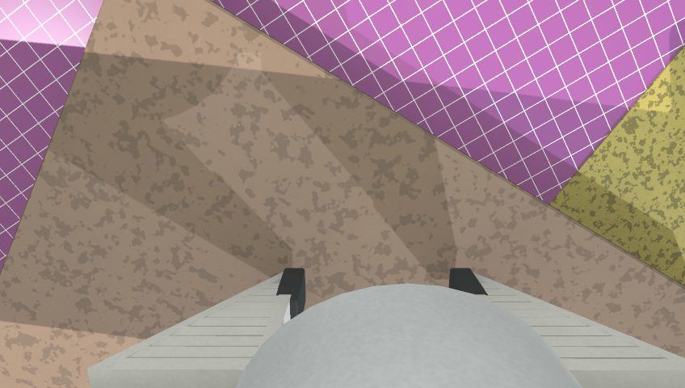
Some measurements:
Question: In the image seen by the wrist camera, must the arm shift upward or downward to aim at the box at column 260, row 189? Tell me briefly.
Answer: Up, in the camera frame.

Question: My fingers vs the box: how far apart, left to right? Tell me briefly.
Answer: About 38 millimeters to the left.

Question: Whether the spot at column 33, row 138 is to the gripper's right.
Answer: No.

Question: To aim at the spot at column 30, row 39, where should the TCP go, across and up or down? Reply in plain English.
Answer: 121 millimeters to the left and 79 millimeters up, then it's aligned.

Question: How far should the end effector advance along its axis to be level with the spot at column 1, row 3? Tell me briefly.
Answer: Approx. 28 millimeters.

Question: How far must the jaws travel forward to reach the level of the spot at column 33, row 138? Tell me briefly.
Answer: About 30 millimeters along the axis.

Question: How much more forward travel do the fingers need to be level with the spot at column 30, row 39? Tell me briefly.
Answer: The spot at column 30, row 39: 29 millimeters.

